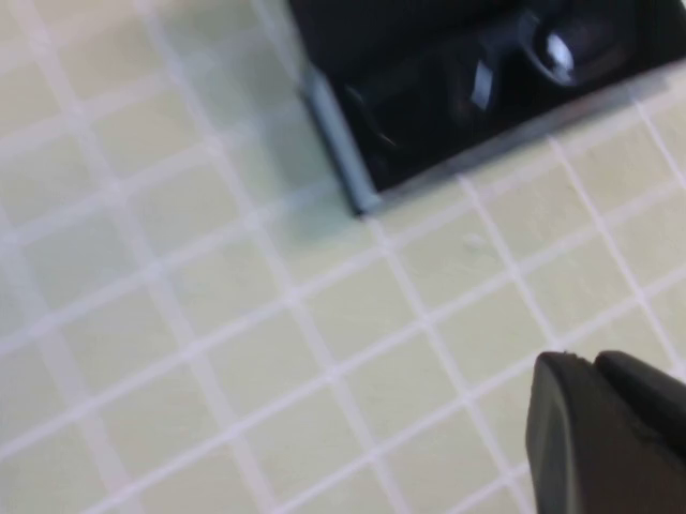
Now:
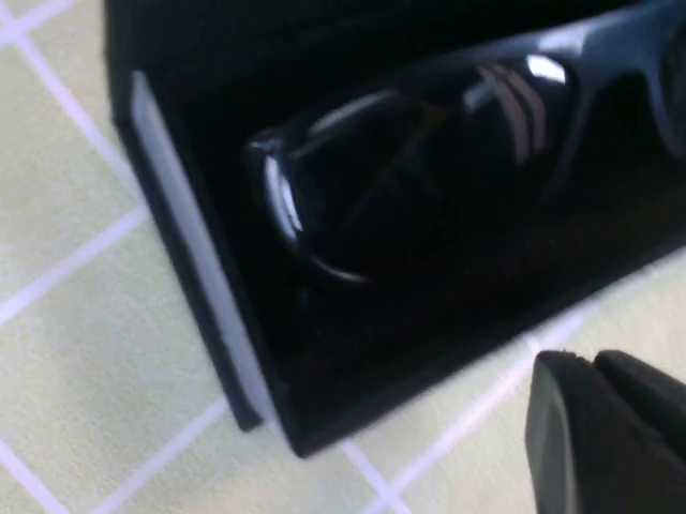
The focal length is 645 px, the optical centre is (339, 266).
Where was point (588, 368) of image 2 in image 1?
on the gripper
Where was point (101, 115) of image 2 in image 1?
[294, 60]
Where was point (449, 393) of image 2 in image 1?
[432, 212]
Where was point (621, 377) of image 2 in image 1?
on the gripper
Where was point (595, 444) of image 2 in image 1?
on the gripper
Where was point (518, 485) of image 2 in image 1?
[460, 264]
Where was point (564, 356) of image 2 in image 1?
on the gripper
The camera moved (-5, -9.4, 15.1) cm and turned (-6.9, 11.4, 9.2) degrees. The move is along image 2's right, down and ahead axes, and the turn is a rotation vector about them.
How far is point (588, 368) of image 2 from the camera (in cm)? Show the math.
Match in image 1: it moves with the camera, so can't triangulate
Depth ≈ 10.3 cm
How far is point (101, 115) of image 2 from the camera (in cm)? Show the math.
Match in image 1: (294, 60)
Lens distortion: small
Corrected for the turn = (294, 60) rotated by (6.9, -11.4, -9.2) degrees = (114, -18)
Disparity in y = -18 - 115 = -133 px
Pixels from centre = -18 - 266 = -284 px
Depth = (focal length · move down - pixels from centre · move ahead) / disparity = (645 · (-9.4) - (-284) · 15.1) / (-133) = (-6063 - (-4288.4)) / (-133) = -1774.6 / (-133) = 13.3 cm
